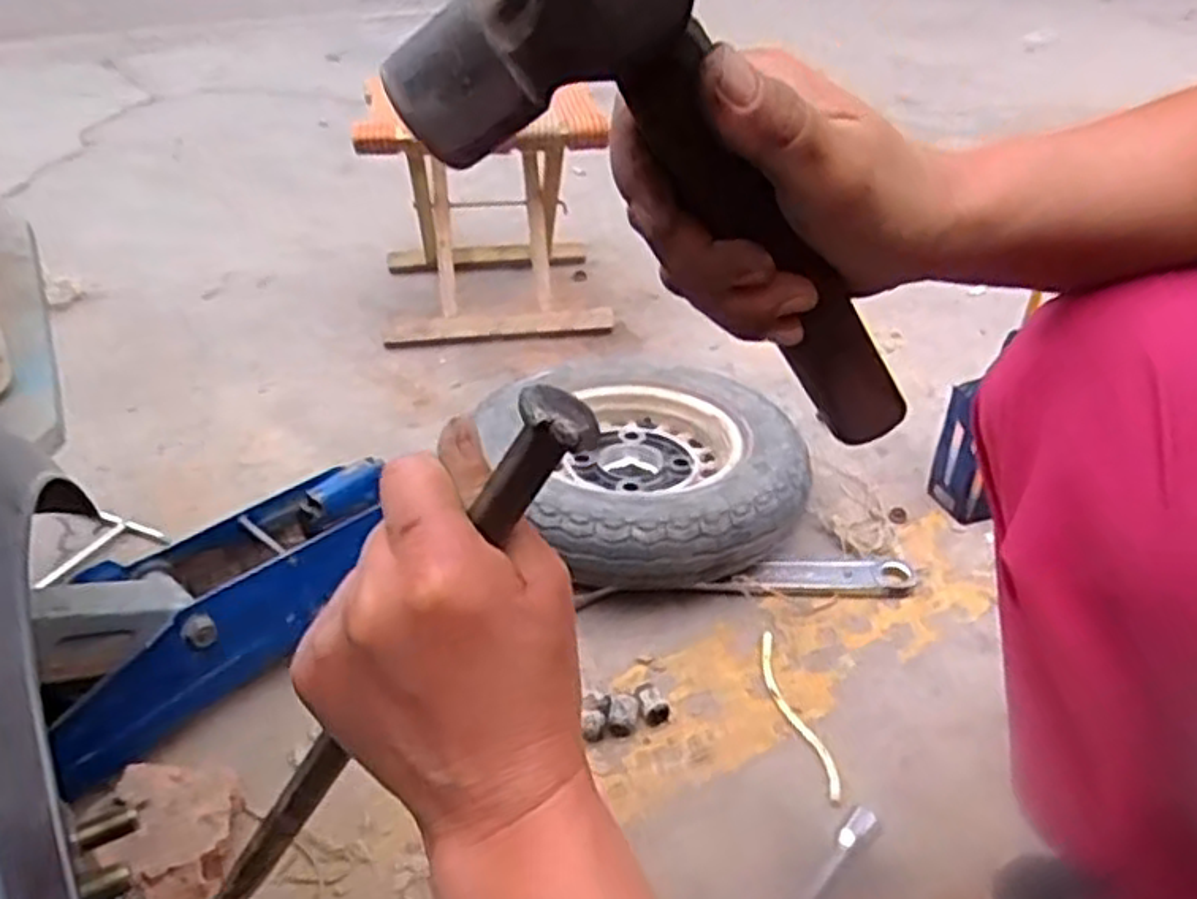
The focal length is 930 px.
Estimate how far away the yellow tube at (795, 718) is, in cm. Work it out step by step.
Edges: (760, 641), (840, 806)
Real size ≈ 14.6 cm
Apparent size = sqrt((840 - 760)^2 + (806 - 641)^2) = 183 px
Depth = focal length * real size / apparent size = 930 * 14.6 / 183 = 74.2 cm
